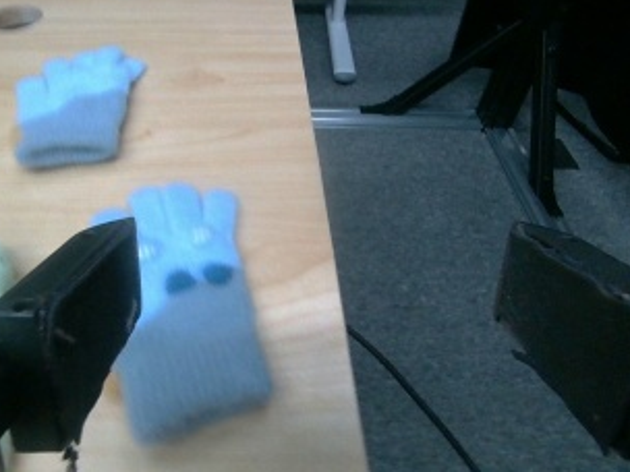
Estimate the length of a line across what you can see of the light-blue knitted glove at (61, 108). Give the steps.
True size ≈ 7.3 cm
Edge pixels: (17, 114), (126, 101)
Size in pixels = sqrt((126 - 17)^2 + (114 - 101)^2) = 110 px
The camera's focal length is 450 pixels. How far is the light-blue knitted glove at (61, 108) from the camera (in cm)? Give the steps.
Distance from the camera = focal length * true size / size in pixels = 450 * 7.3 / 110 = 29.9 cm
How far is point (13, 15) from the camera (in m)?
0.40
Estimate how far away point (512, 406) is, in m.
0.77
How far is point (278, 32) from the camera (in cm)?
38.8
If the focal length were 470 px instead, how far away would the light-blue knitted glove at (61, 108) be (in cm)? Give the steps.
Distance from the camera = focal length * true size / size in pixels = 470 * 7.3 / 110 = 31.2 cm
